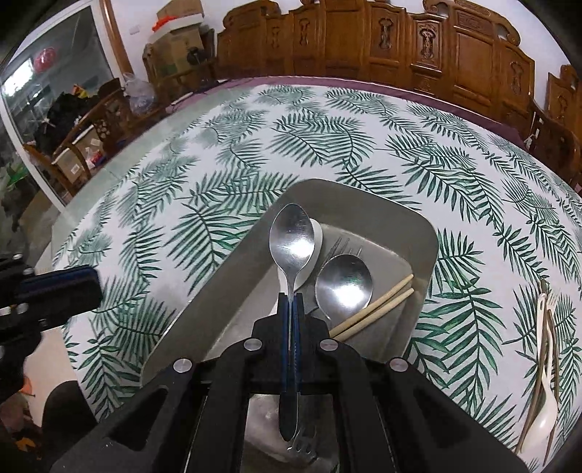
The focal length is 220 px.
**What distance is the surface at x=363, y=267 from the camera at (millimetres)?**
It's about 160 millimetres away.

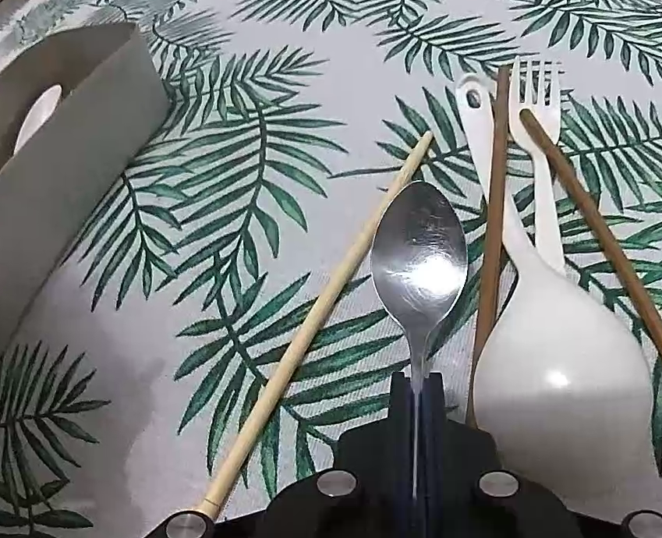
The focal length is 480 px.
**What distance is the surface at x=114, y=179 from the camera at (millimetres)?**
It's about 225 millimetres away.

